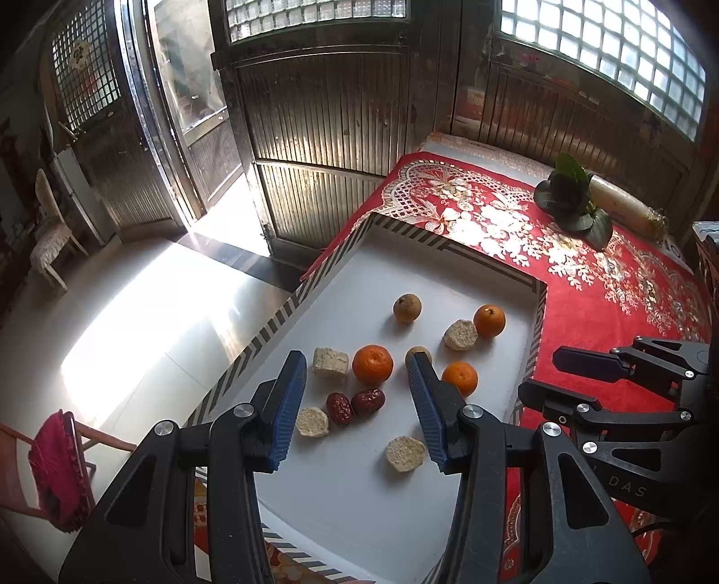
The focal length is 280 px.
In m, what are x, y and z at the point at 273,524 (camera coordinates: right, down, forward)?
(-0.063, 0.177, 0.151)

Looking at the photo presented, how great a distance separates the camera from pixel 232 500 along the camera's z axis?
1.75 inches

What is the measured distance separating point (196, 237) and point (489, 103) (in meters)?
1.787

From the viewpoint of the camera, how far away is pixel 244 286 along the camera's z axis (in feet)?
4.416

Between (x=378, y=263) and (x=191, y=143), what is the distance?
1857mm

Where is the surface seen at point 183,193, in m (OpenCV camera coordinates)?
(-1.164, -0.674, 1.520)

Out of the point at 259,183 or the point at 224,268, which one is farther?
the point at 224,268

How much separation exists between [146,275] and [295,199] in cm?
116.9

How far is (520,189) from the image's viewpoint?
0.424 meters

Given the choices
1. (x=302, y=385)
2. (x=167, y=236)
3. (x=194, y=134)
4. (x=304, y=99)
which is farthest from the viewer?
(x=167, y=236)

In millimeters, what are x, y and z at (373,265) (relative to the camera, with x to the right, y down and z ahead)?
(20, -32, 316)

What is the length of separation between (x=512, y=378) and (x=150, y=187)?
2.000 meters

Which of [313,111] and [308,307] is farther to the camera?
[313,111]

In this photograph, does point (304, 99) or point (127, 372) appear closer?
point (304, 99)

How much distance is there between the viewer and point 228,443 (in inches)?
2.43

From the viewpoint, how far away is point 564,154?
318 mm

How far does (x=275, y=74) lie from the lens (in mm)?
654

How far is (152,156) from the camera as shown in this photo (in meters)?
1.153

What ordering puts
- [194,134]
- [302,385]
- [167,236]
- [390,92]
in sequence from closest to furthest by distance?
[302,385] < [390,92] < [194,134] < [167,236]

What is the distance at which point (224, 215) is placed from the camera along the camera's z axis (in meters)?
1.737

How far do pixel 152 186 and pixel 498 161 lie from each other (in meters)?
1.862

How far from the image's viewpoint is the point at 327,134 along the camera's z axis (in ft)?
2.591

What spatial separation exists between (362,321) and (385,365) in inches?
2.55
